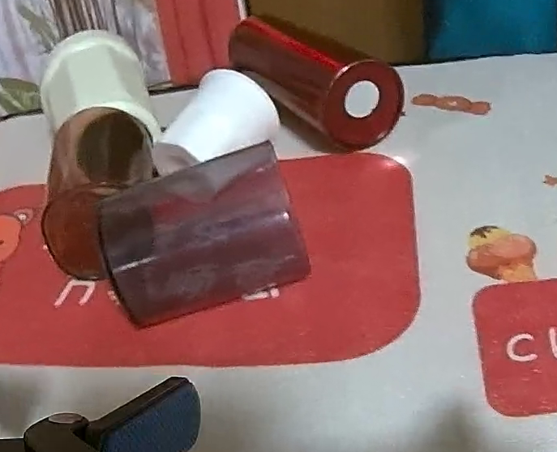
Looking at this photo, what's the depth of the shiny red cup at (314, 89)?
=> around 39.4 cm
Looking at this photo, what's the depth of pixel (17, 48)?
=> around 75.3 cm
Looking at this photo, what's the depth of the brown cup at (93, 190)?
=> around 31.6 cm
Looking at this photo, what's the depth of the purple cup at (205, 230)?
=> around 27.9 cm
Looking at this photo, what's the depth of pixel (230, 124)?
=> around 37.6 cm
Looking at this photo, what's the depth of the cream cup at (93, 72)?
=> around 41.6 cm
